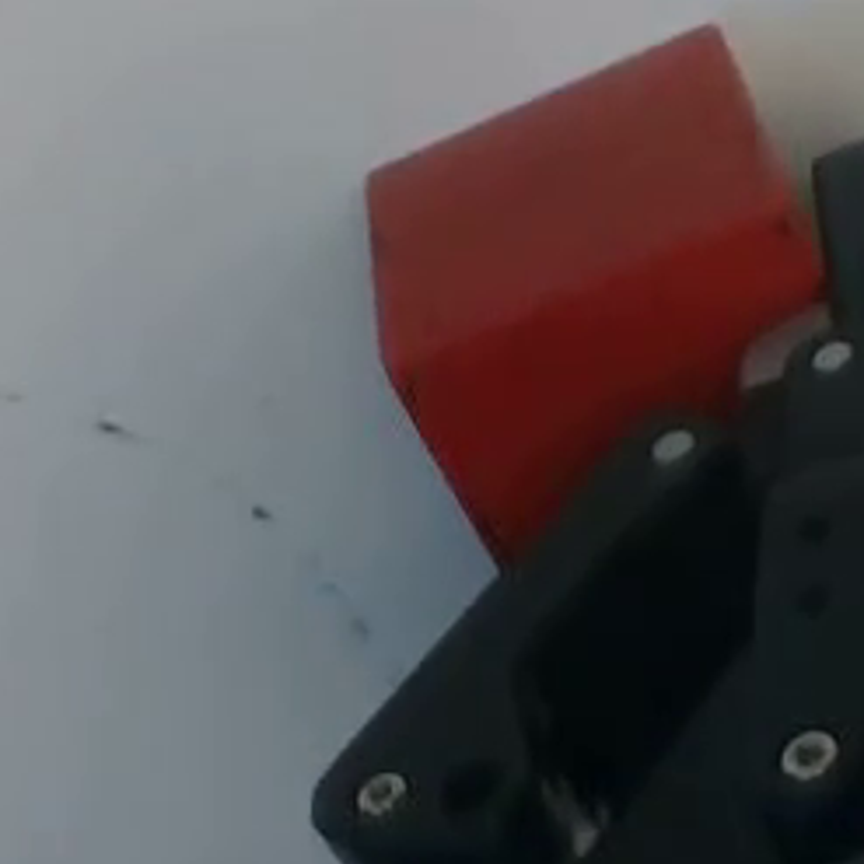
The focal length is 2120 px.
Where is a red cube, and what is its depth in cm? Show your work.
Pixel: (585, 257)
Opposite edges: (396, 386), (799, 200)
Apparent size = √((799 - 396)² + (386 - 200)²) = 444 px
Physical size ≈ 4.7 cm
Depth = focal length · physical size / apparent size = 2120 · 4.7 / 444 = 22.4 cm
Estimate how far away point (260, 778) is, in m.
0.329
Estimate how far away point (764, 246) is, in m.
0.221
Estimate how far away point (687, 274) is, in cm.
22.3
